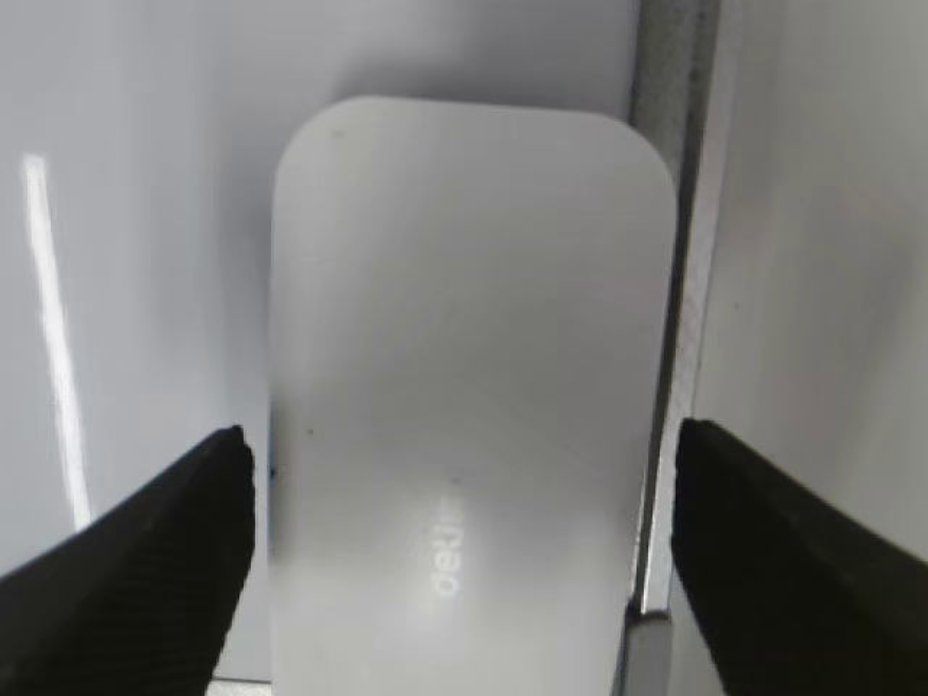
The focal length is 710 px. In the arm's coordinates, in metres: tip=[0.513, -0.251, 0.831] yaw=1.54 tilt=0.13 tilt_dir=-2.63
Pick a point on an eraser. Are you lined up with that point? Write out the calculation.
Eraser: pixel (464, 334)
Going straight down, the gripper lands at: (460, 471)
Error right in the picture ≈ 0.000 m
Error up in the picture ≈ 0.024 m
Picture right, in the arm's axes = (cos(yaw), sin(yaw)) = (cos(1.54), sin(1.54)) = (0.031, 1.000)
Picture up, in the arm's axes = (-sin(yaw), cos(yaw)) = (-1.000, 0.031)
Move = error right × picture right + error up × picture up = 0.000 × (0.031, 1.000) + 0.024 × (-1.000, 0.031) = (-0.024, 0.001) m
New position = tip + move = (0.513, -0.251) + (-0.024, 0.001) = (0.489, -0.250) m
Distance to move = √((-0.024)² + 0.001²) = 0.024 m
Lined up (within 0.02 m)? 0.024 ≥ 0.02, so no
